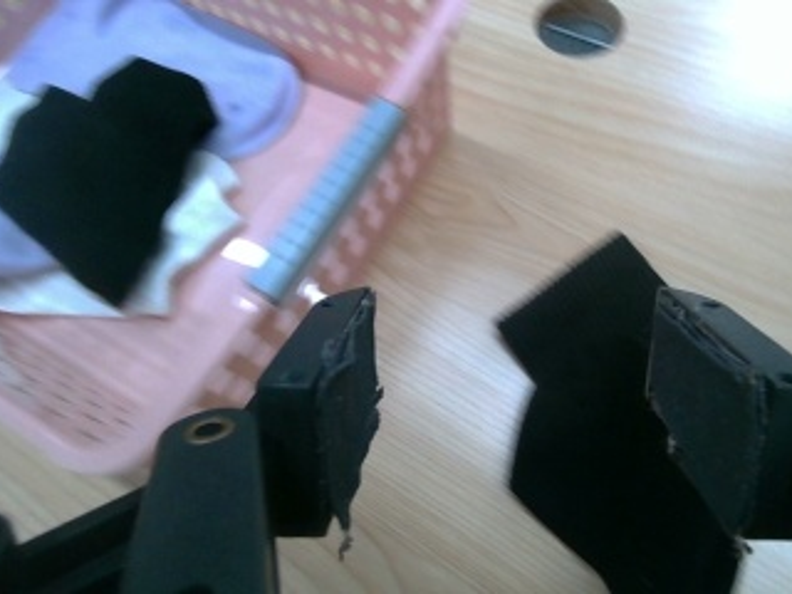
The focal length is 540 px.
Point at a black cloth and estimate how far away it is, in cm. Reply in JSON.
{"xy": [82, 181], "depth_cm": 25.5}
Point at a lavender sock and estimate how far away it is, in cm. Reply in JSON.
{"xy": [107, 30], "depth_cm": 30.9}
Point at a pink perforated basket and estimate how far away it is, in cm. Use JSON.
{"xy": [129, 377], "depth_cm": 24.0}
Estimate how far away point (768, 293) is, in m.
0.238
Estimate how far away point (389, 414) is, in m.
0.228
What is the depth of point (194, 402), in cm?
15.5
